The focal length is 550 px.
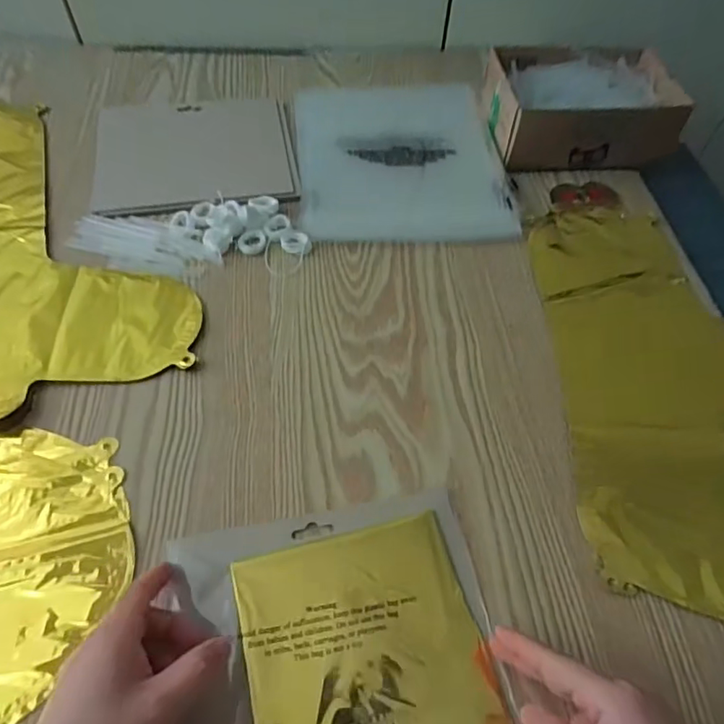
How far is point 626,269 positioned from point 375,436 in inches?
11.62

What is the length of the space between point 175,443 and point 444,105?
0.480 m

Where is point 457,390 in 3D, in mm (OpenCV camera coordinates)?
(76, 23, 439)

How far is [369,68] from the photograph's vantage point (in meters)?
0.714

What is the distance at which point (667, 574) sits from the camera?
36.4cm

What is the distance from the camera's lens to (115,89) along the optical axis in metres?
0.652

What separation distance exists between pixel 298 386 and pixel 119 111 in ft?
1.382

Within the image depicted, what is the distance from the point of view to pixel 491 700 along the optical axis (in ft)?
1.045

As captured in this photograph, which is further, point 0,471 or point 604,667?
point 0,471

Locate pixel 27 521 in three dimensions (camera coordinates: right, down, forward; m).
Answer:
(-0.222, 0.106, 0.365)

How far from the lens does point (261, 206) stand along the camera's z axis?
0.540m

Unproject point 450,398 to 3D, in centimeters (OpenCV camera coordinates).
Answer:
(7.0, 2.9, 43.5)

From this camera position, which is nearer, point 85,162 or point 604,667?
point 604,667

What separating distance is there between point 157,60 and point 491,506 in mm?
671

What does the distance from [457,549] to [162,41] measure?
71.2cm

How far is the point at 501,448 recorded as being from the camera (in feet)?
1.355

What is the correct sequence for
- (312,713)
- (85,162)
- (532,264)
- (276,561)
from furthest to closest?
1. (85,162)
2. (532,264)
3. (276,561)
4. (312,713)

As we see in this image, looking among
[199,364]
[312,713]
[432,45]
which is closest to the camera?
[312,713]

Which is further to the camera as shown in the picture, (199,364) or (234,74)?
(234,74)

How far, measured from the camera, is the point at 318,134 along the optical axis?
594 mm

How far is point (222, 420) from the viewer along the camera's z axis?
1.365ft

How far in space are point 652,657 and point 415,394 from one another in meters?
0.228

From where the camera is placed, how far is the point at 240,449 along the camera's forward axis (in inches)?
15.86
